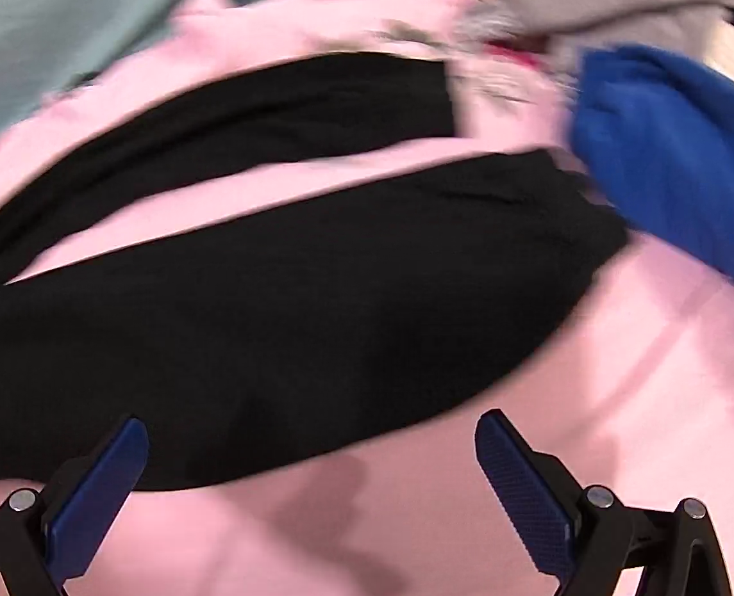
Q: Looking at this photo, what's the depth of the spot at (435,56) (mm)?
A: 332mm.
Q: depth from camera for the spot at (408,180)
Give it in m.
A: 0.236m.
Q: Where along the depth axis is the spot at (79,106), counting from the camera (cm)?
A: 35.8cm.
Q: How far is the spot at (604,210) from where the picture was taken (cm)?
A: 19.5cm.
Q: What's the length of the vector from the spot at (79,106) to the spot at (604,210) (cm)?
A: 55.6cm.
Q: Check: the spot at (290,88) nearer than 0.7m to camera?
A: Yes.
